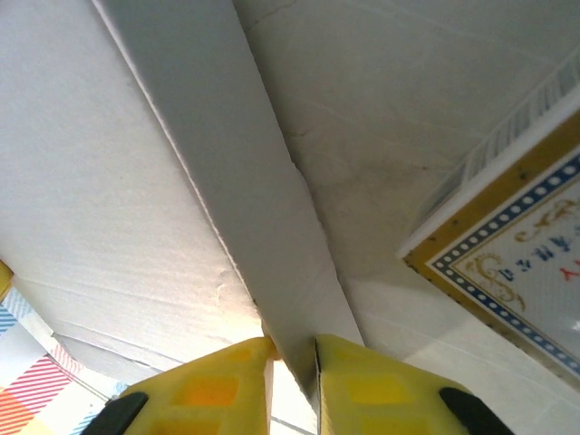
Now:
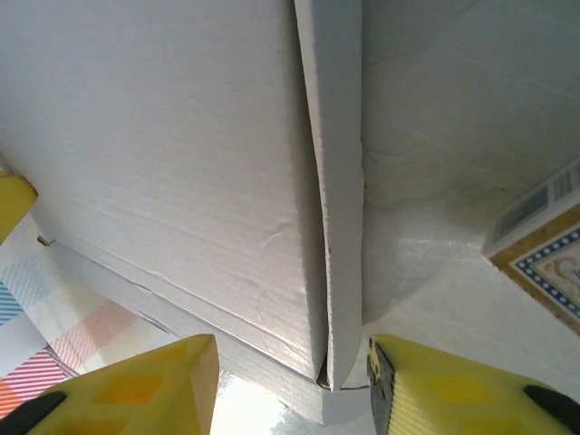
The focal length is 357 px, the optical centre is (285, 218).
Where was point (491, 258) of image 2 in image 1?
[405, 259]
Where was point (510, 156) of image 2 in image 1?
[426, 125]
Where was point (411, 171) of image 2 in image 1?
[322, 154]
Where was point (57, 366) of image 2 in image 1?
[61, 372]
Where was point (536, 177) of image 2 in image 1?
[460, 149]
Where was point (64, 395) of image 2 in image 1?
on the gripper
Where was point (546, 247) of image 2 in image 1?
[463, 242]
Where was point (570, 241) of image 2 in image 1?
[489, 233]
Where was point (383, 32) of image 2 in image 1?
out of view
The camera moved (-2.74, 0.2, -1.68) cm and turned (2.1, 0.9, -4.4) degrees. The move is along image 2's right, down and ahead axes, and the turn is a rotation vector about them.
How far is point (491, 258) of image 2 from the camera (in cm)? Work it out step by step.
In image 1: (405, 259)
Lens distortion: small
With the camera's turn undone = (405, 259) rotated by (-2.1, -0.9, 4.4) degrees = (395, 281)
Parallax in x = 395 − 491 = -96 px
Pixels from centre = 395 − 285 = 110 px
Depth = (focal length × move right − pixels from centre × move ahead) / parallax = (357 × (-2.74) − 110 × (-1.68)) / (-96) = (-978.18 − (-184.8)) / (-96) = -793.38 / (-96) = 8.3 cm
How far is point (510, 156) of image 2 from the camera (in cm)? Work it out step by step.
In image 1: (426, 125)
Lens distortion: small
With the camera's turn undone = (426, 125) rotated by (-2.1, -0.9, 4.4) degrees = (425, 150)
Parallax in x = 425 − 510 = -85 px
Pixels from centre = 425 − 285 = 140 px
Depth = (focal length × move right − pixels from centre × move ahead) / parallax = (357 × (-2.74) − 140 × (-1.68)) / (-85) = (-978.18 − (-235.2)) / (-85) = -742.98 / (-85) = 8.7 cm
